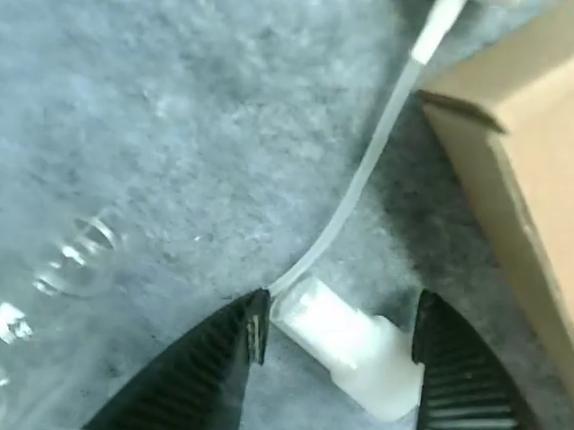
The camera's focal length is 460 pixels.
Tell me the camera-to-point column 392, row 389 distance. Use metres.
0.122
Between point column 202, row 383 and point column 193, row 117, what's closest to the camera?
point column 202, row 383
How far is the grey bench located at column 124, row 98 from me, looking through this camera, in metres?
0.111
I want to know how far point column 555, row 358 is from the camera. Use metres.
0.121
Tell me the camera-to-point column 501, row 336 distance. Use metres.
0.129
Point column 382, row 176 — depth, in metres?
0.115
